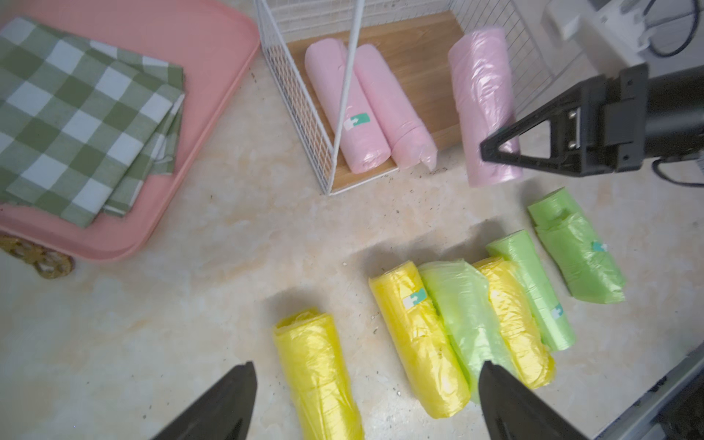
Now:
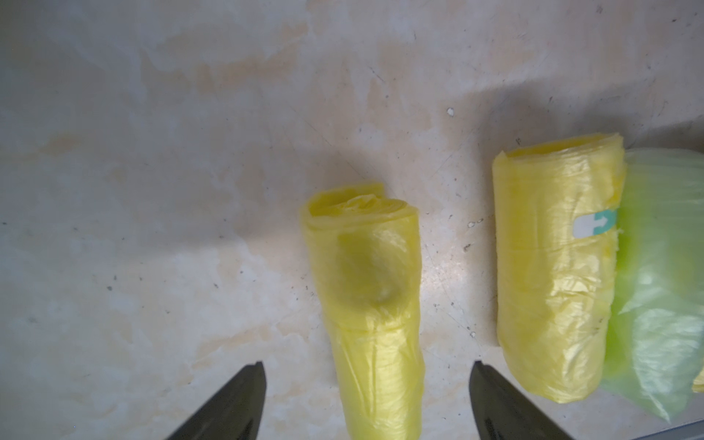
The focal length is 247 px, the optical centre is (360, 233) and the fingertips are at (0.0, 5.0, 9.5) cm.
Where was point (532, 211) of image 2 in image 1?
[386, 301]
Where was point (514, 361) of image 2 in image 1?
[422, 399]
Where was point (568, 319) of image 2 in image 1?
[423, 353]
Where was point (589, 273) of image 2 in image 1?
[420, 324]
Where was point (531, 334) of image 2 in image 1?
[415, 372]
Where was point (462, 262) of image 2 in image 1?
[375, 342]
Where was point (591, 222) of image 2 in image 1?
[410, 300]
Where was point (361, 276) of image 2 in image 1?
[305, 355]
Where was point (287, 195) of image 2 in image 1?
[264, 324]
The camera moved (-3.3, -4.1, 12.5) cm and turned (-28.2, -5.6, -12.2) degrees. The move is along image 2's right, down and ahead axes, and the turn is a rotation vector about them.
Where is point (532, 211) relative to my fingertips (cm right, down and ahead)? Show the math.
Match in image 1: (386, 301)
Lens distortion: small
Corrected for the turn = (386, 301) rotated by (28.2, 5.6, 12.2) degrees = (408, 184)
Parallax in x = 408 − 532 = -124 px
Pixels from centre = 408 − 360 = 48 px
Depth = (focal length × move right − pixels from centre × move ahead) ÷ parallax = (247 × (-3.3) − 48 × 12.5) ÷ (-124) = (-815.1 − 600) ÷ (-124) = -1415.1 ÷ (-124) = 11.4 cm
Right of the camera = (x − centre x) × depth ÷ focal length = (532 − 360) × 11.4 ÷ 247 = 7.9 cm
Down from the camera = (y − centre y) × depth ÷ focal length = (211 − 233) × 11.4 ÷ 247 = -1.0 cm
Offset = (right, down, depth) − fingertips = (7.9, -1.0, 11.4) − (0.0, 5.0, 9.5) = (7.9, -6.0, 1.9) cm
Between the fingers? no
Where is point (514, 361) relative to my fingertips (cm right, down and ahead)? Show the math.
Match in image 1: (422, 399)
Lens distortion: small
Corrected for the turn = (422, 399) rotated by (28.2, 5.6, 12.2) degrees = (416, 270)
Parallax in x = 416 − 514 = -98 px
Pixels from centre = 416 − 360 = 56 px
Depth = (focal length × move right − pixels from centre × move ahead) ÷ parallax = (247 × (-3.3) − 56 × 12.5) ÷ (-98) = (-815.1 − 700) ÷ (-98) = -1515.1 ÷ (-98) = 15.5 cm
Right of the camera ≈ 9.6 cm
Down from the camera ≈ 7.5 cm
Offset = (right, down, depth) − fingertips = (9.6, 7.5, 15.5) − (0.0, 5.0, 9.5) = (9.6, 2.5, 6.0) cm
Between the fingers? no
